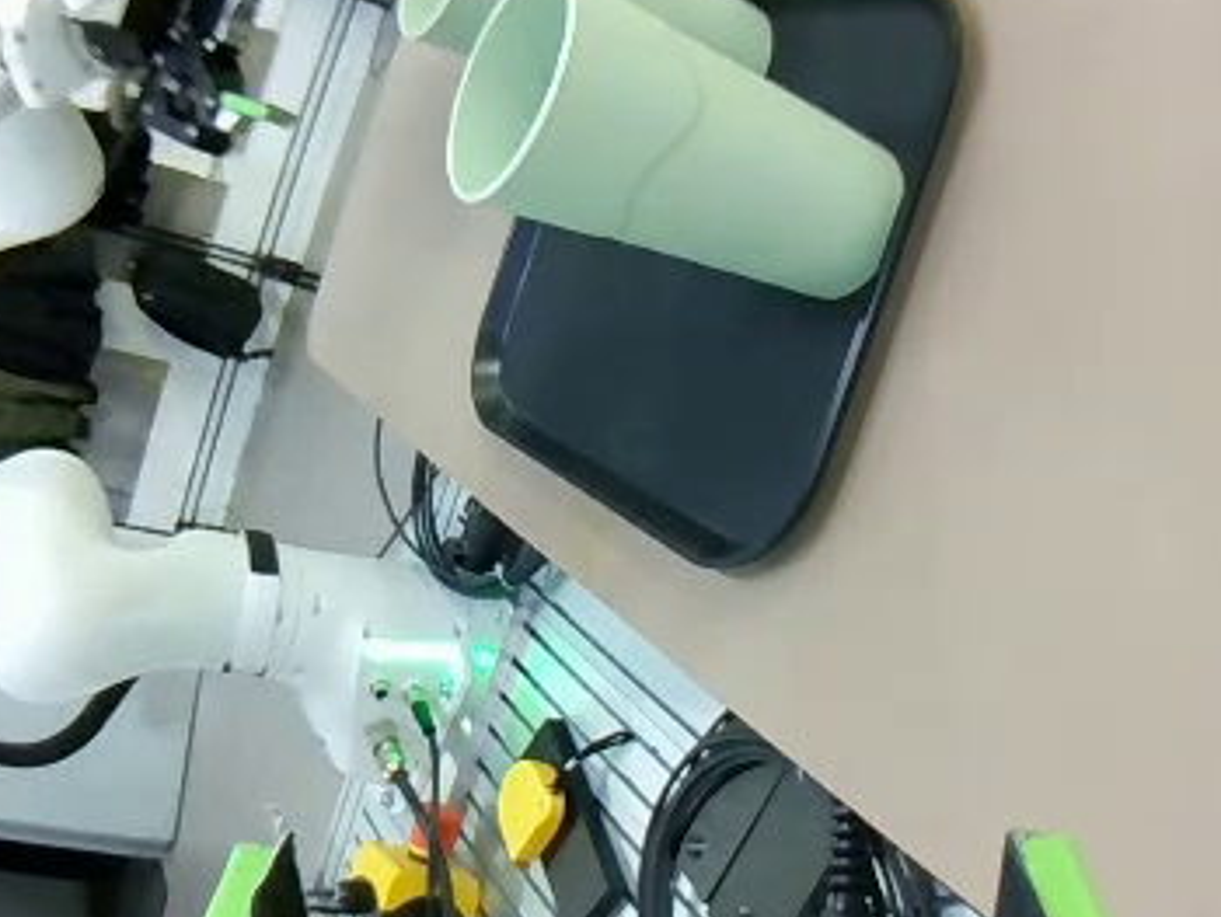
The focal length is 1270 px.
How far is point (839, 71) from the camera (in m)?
0.519
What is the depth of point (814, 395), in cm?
49.2
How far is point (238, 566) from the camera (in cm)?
93.6
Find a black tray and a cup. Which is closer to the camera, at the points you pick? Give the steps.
Black tray: at (678, 388), depth: about 57.9 cm
Cup: at (601, 127), depth: about 39.1 cm
Compare the depths: 39.1 < 57.9
Closer to the camera: cup
